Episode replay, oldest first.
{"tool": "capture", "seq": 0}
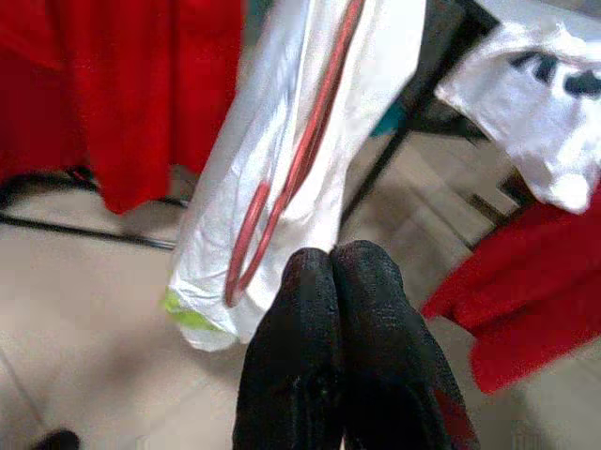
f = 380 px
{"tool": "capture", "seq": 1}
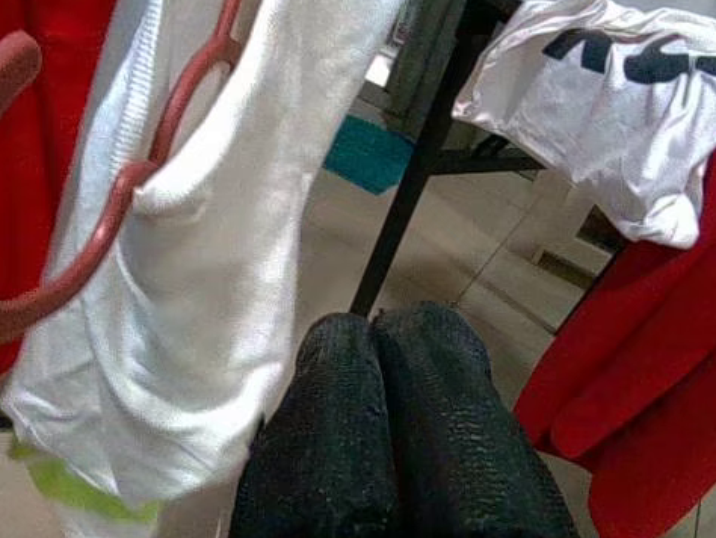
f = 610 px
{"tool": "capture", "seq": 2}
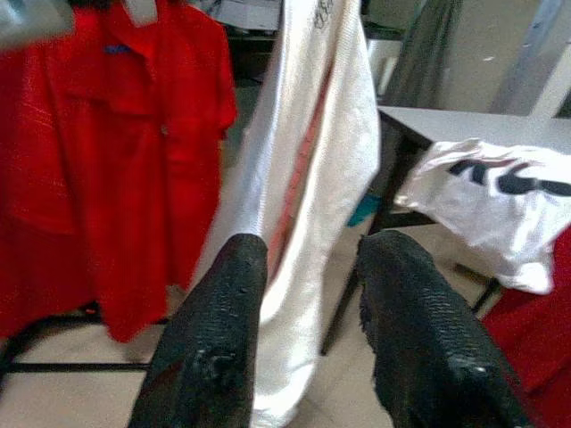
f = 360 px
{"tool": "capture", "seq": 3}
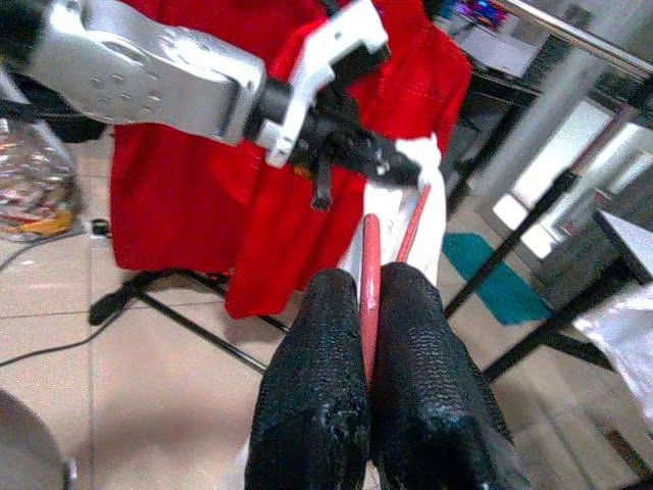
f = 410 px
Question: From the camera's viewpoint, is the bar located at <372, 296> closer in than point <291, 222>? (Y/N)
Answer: Y

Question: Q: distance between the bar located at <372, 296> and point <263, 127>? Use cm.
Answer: That's roughly 22.4 centimeters.

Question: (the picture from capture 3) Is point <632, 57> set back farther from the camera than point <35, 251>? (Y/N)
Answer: N

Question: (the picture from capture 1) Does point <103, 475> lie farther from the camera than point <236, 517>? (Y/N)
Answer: Y

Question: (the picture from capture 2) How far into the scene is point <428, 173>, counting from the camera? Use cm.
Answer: Point <428, 173> sits about 54.7 centimeters away.

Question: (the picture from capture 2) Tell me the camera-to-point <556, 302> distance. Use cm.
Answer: About 37.3 centimeters from the camera.

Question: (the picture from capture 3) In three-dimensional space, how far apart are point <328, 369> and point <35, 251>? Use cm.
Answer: Roughly 126.2 centimeters in a straight line.

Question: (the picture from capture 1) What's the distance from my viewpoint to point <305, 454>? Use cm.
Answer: It's 6.2 centimeters away.

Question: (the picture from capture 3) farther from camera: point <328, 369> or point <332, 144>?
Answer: Point <332, 144> is deeper.

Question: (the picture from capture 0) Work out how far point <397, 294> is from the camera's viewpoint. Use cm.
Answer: Around 7.3 centimeters.

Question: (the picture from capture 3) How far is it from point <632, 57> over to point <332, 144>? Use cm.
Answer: Straight line: 53.7 centimeters.

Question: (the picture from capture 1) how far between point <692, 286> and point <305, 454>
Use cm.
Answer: approx 40.5 centimeters

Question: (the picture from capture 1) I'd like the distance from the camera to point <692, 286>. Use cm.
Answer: It's roughly 40.2 centimeters from the lens.

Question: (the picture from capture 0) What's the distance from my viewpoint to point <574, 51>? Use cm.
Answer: Roughly 44.0 centimeters from the viewpoint.

